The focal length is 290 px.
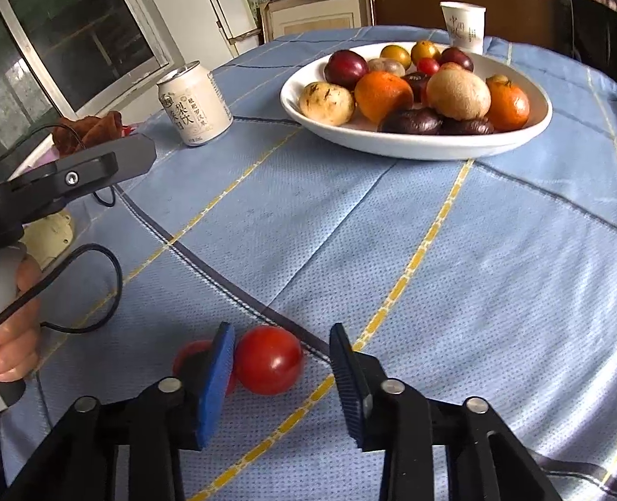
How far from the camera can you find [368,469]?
0.094 metres

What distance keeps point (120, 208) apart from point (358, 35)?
536 mm

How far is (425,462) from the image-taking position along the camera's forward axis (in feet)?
0.161

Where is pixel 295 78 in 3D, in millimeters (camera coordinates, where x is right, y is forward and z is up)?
(-10, 270, 181)

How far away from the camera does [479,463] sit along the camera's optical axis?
0.046m

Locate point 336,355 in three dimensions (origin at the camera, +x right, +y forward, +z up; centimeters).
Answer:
(1.1, 10.9, -4.1)

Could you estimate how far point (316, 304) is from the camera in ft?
0.490

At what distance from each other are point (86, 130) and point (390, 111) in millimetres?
845

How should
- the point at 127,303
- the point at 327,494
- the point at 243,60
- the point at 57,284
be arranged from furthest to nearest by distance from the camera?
the point at 243,60
the point at 57,284
the point at 127,303
the point at 327,494

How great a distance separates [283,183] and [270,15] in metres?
1.561

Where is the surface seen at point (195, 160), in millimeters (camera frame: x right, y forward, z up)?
(-120, 285, 98)

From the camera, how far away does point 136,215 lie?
252 millimetres

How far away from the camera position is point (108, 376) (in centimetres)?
14.3

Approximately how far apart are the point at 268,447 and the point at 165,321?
102 mm

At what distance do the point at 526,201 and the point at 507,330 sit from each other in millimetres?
95

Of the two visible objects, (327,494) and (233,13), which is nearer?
(327,494)

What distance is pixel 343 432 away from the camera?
0.350 ft

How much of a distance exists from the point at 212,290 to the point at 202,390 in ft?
0.342

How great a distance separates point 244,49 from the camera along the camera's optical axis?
1.311 metres

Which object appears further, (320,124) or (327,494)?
(320,124)

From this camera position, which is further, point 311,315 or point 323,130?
point 323,130

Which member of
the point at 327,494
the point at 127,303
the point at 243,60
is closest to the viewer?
the point at 327,494

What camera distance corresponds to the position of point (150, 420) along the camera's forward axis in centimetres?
5.5
